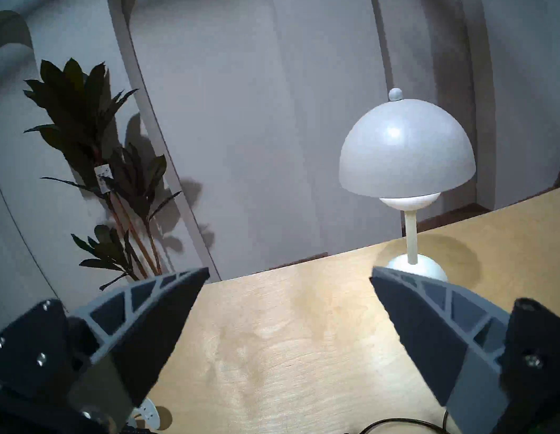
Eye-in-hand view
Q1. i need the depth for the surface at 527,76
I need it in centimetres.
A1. Approximately 137.2 centimetres

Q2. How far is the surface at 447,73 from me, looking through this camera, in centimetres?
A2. Approximately 151.8 centimetres

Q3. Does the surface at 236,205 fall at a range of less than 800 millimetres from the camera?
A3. No

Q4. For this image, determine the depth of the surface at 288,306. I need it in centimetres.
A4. Approximately 47.2 centimetres

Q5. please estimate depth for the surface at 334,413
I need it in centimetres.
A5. Approximately 29.1 centimetres

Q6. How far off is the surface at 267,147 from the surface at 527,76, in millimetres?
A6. Approximately 1964 millimetres

